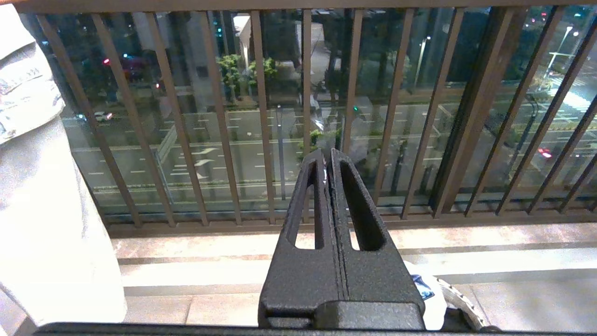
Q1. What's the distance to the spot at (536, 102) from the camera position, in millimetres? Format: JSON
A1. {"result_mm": 897}

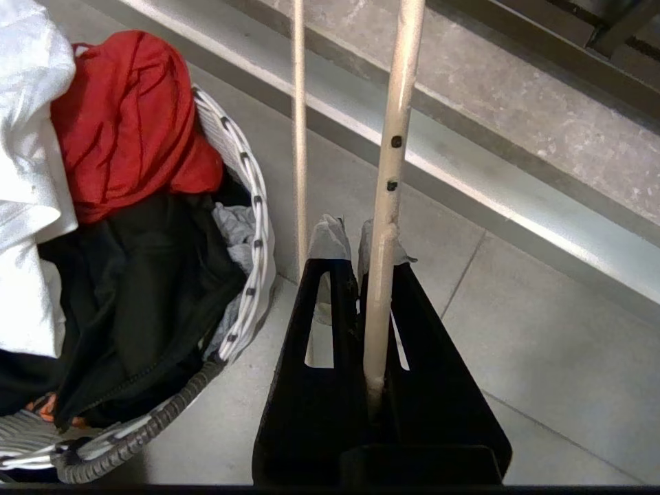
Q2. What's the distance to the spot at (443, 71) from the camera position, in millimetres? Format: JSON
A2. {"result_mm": 465}

